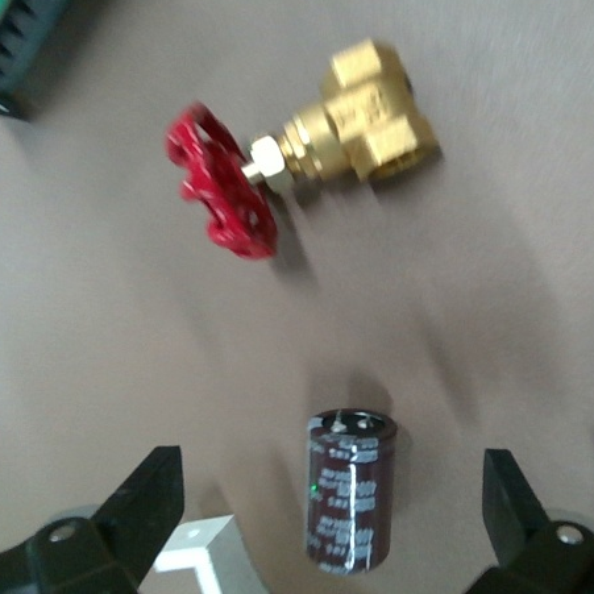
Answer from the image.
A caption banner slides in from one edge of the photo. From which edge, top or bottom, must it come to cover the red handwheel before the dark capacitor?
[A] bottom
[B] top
B
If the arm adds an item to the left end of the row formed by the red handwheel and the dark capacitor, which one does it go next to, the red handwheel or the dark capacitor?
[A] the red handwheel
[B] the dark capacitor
A
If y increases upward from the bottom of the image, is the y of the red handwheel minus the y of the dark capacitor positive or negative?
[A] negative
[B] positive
B
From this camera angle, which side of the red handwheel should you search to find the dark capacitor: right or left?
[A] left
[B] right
B
